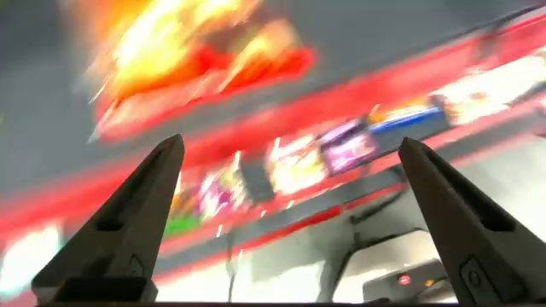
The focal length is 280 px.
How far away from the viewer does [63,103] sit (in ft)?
0.829

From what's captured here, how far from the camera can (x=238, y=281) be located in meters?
1.036

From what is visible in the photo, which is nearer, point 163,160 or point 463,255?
point 463,255

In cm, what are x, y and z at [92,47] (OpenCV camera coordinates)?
(-14.4, -9.1, 22.5)

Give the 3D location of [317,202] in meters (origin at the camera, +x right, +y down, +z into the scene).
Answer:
(0.162, 0.150, 1.003)

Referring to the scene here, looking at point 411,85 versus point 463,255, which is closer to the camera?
point 463,255

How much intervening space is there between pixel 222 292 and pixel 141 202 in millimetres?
1057

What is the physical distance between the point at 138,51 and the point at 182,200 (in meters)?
0.450

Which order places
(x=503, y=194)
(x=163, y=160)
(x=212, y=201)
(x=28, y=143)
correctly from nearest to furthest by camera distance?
(x=163, y=160)
(x=28, y=143)
(x=212, y=201)
(x=503, y=194)

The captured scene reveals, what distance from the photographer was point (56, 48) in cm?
27.4

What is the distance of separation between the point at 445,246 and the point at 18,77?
0.361 m

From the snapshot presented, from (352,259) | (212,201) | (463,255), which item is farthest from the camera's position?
(352,259)

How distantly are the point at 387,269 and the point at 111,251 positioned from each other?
0.934 meters

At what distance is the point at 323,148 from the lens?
641 mm

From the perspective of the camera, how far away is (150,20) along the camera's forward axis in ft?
0.672

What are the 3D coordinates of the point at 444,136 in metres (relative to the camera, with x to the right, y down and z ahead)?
(0.401, -0.057, 0.654)

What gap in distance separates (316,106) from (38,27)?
28.9 centimetres

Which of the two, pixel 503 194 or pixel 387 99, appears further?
pixel 503 194

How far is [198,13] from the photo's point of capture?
0.658ft

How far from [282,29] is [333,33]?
6.2 centimetres

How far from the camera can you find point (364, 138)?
638 mm

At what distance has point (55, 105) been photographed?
25.3 cm

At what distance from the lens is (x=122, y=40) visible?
0.212 metres
